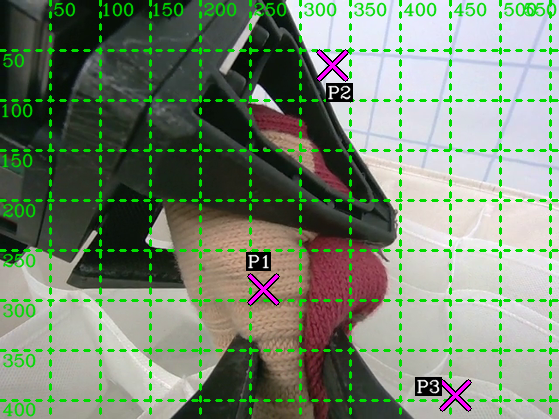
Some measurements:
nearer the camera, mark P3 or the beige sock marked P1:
beige sock marked P1
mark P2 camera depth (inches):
14.9
